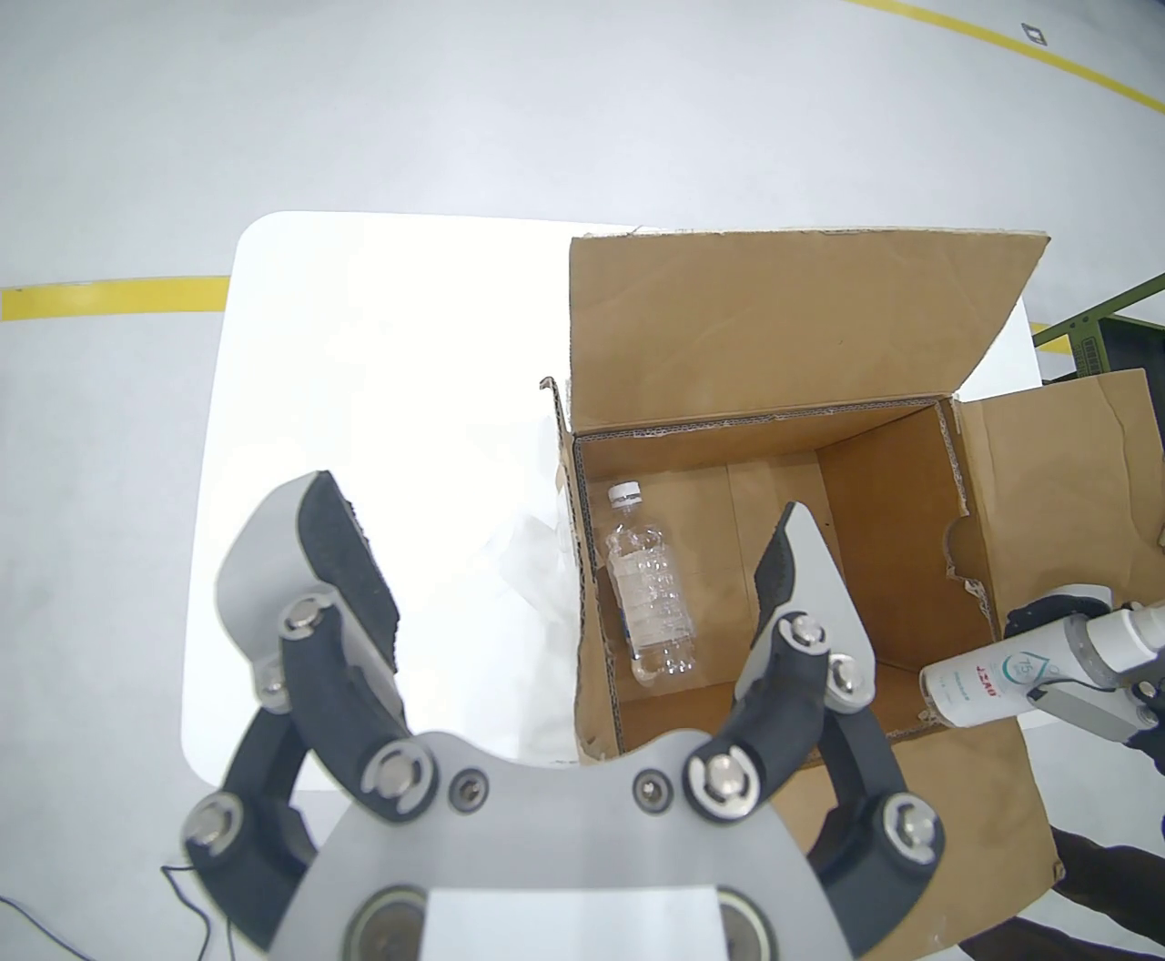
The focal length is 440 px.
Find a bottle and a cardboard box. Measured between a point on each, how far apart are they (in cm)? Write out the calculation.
Bottle: pixel (661, 635), depth ≈ 38.7 cm
Cardboard box: pixel (742, 375), depth ≈ 28.0 cm
Offset in the image plane ≈ 20.8 cm
Depth offset = 38.7 - 28.0 = 10.7 cm
Distance = sqrt(offset in the image plane^2 + depth offset^2) = sqrt(20.8^2 + 10.7^2) = 23.4 cm
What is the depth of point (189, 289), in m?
1.073
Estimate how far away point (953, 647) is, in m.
0.337
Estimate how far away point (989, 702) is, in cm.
22.5
